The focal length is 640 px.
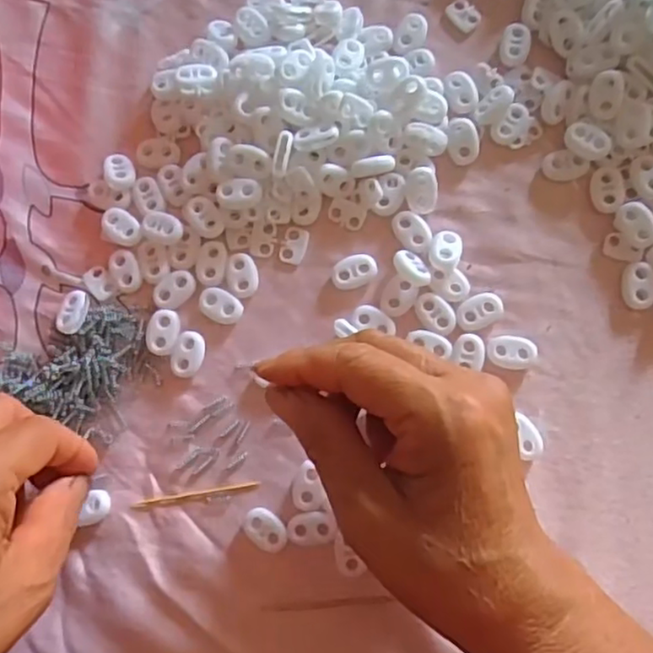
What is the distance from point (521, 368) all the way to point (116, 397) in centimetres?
19.5

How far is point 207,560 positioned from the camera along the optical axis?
0.299 meters

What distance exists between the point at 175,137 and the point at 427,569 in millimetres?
242

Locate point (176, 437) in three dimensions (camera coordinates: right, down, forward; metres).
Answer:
(-0.073, 0.054, 0.311)

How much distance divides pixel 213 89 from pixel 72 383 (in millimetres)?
160

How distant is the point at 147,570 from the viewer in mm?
300

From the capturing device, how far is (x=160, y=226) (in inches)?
12.50

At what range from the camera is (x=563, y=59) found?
0.320 metres

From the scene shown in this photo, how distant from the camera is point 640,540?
0.950ft

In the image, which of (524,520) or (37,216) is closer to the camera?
(524,520)

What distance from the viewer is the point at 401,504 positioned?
0.715 ft

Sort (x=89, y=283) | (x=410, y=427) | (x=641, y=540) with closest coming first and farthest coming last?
1. (x=410, y=427)
2. (x=641, y=540)
3. (x=89, y=283)

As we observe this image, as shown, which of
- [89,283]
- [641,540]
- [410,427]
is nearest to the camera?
[410,427]

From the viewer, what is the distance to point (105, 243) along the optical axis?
12.87 inches

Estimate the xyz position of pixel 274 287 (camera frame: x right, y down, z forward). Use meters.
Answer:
(-0.026, -0.019, 0.319)

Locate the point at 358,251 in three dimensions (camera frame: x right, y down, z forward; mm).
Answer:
(16, -37, 318)

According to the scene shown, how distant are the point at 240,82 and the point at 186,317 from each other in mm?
120

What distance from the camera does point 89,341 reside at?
31.6 cm

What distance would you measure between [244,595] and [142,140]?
230 mm

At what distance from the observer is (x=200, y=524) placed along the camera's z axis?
0.303m

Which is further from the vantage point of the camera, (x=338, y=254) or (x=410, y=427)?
(x=338, y=254)

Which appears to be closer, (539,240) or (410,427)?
(410,427)

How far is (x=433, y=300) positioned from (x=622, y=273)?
91 mm
